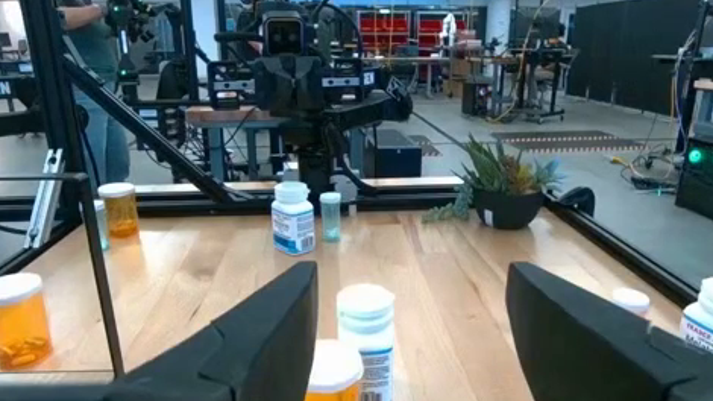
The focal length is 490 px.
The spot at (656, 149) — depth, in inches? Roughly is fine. 191
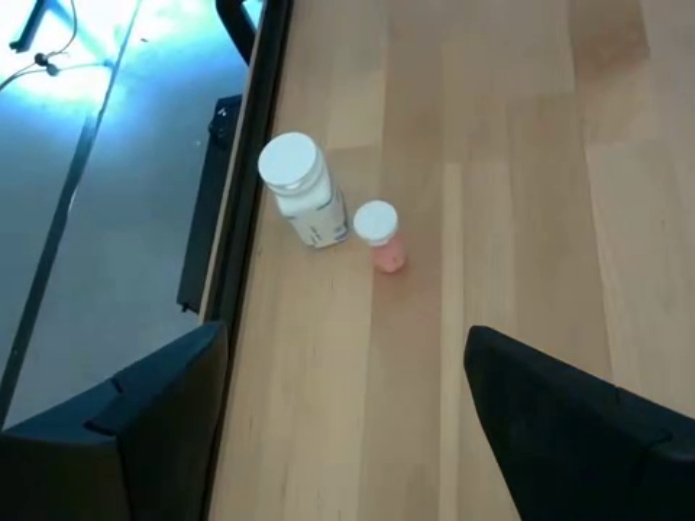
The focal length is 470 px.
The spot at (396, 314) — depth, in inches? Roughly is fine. 13
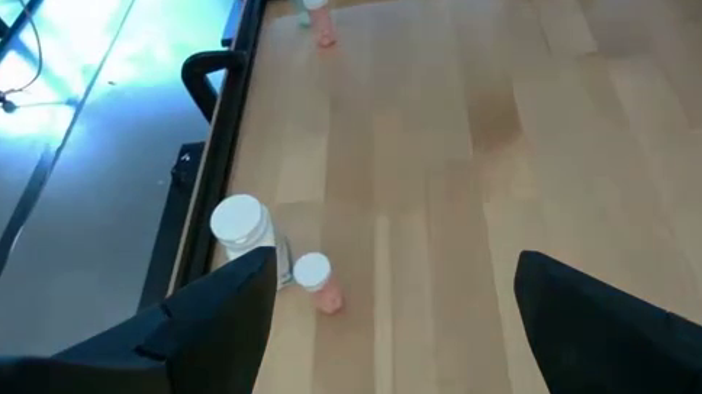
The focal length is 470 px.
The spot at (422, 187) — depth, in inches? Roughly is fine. 17
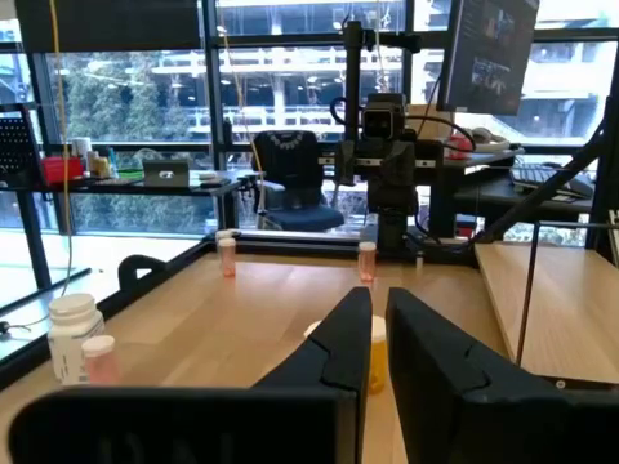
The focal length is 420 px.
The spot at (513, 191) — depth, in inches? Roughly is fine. 42
